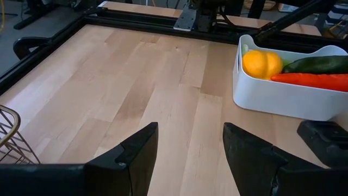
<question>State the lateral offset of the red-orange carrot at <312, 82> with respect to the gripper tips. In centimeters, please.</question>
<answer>19.9 centimeters to the right</answer>
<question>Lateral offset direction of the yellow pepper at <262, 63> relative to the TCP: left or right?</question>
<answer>Right</answer>
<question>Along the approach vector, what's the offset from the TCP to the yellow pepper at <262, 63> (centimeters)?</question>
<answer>About 19.1 centimeters</answer>
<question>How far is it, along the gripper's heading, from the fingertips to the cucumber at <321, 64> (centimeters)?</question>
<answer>About 19.1 centimeters</answer>
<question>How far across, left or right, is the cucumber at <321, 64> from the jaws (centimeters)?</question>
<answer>22.7 centimeters to the right</answer>
